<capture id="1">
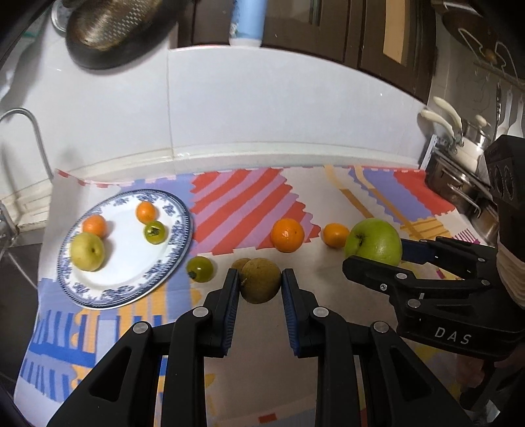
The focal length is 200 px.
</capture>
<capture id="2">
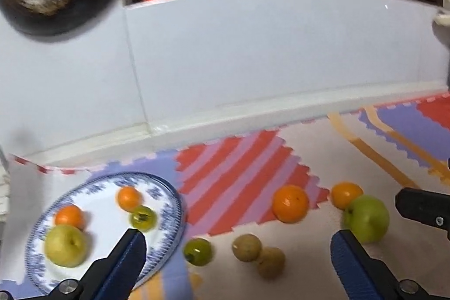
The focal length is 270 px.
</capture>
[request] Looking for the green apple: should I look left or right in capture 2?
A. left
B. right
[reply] B. right
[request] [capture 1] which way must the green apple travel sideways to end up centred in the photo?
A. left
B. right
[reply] A. left
